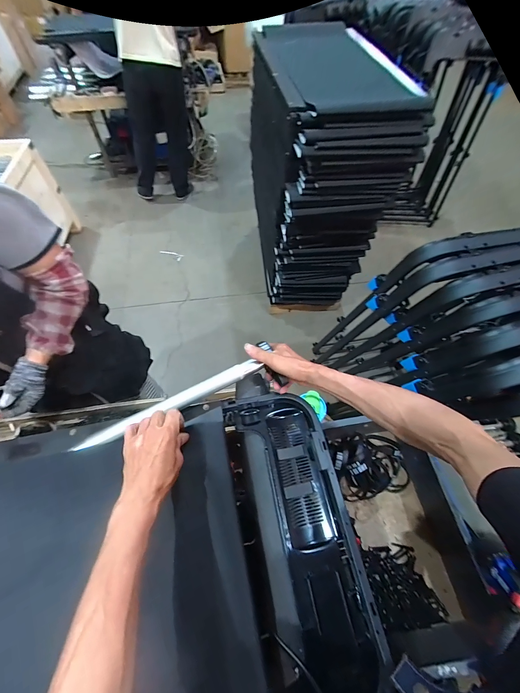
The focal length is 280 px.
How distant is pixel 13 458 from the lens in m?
0.520

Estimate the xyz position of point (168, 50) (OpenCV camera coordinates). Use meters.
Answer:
(-0.535, -1.736, 1.646)

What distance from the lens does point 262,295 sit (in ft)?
5.867

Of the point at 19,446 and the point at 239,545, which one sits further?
the point at 19,446

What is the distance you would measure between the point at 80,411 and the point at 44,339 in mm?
362

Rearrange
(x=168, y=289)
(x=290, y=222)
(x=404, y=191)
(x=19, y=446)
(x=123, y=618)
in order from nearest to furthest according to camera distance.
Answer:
1. (x=123, y=618)
2. (x=19, y=446)
3. (x=290, y=222)
4. (x=168, y=289)
5. (x=404, y=191)

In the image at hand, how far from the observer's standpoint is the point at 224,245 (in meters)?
1.995

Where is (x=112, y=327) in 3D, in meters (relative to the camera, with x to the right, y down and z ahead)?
(-0.524, -0.069, 1.001)

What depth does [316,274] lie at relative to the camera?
1510mm

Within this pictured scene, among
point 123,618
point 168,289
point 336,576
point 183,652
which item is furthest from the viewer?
point 168,289

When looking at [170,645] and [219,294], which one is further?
[219,294]

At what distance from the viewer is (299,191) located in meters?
1.036

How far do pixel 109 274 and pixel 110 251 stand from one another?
0.174 meters

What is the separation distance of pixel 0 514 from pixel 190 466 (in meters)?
0.348

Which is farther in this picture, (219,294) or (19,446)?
(219,294)

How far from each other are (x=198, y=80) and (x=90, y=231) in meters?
1.418

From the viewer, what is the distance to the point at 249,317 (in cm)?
188.8

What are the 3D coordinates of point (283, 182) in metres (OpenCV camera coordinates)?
(0.090, -0.634, 1.087)

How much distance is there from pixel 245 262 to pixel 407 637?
1898 millimetres

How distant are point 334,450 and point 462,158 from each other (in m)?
2.170

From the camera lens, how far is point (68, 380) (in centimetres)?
88.9

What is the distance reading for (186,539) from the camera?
44.6cm

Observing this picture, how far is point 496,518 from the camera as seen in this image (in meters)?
0.281
